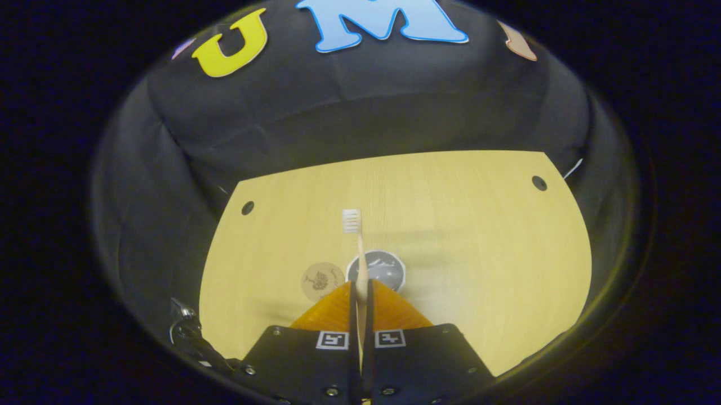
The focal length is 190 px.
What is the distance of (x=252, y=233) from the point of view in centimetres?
44.3

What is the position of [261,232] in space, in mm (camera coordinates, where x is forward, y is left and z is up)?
(437, 277, -80)

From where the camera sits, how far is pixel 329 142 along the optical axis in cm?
51.8

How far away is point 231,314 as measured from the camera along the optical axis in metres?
0.289

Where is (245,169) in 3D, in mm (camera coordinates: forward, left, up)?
(691, 537, 197)

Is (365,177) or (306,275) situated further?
(365,177)

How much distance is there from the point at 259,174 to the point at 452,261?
797mm

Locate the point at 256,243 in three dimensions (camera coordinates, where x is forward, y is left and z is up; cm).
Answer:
(41.7, 28.4, -11.2)

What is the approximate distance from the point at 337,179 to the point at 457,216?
326 mm

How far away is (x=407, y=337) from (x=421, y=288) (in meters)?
0.243

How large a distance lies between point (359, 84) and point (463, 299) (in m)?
0.562

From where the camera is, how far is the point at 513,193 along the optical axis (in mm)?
320

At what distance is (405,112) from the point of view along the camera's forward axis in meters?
0.393

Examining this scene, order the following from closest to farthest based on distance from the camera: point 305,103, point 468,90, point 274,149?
point 468,90
point 305,103
point 274,149

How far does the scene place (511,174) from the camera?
1.151 feet

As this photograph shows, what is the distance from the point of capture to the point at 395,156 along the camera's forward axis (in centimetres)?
49.4

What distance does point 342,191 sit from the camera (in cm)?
45.9

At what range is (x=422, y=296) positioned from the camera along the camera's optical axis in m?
0.264

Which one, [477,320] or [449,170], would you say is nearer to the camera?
[477,320]

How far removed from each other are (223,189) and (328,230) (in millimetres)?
944

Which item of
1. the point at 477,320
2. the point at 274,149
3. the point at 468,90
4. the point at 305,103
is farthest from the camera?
the point at 274,149

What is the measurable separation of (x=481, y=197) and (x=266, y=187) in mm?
637

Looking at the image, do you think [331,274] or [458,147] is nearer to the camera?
[331,274]
